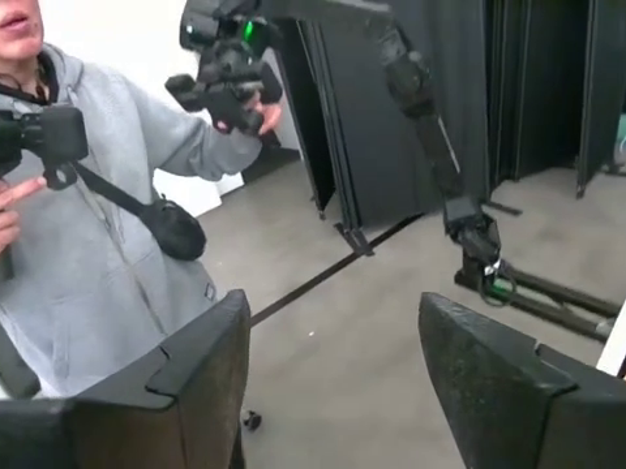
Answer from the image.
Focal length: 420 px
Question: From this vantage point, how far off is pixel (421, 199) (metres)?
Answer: It's 2.649 m away.

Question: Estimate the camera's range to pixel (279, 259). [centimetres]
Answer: Around 262.3 cm.

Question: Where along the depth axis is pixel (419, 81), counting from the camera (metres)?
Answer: Roughly 0.634 m.

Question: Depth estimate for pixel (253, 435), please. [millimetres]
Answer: Depth: 1560 mm.

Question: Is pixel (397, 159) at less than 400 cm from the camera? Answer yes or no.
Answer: yes

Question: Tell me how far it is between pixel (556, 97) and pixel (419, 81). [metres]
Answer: 2.401 m

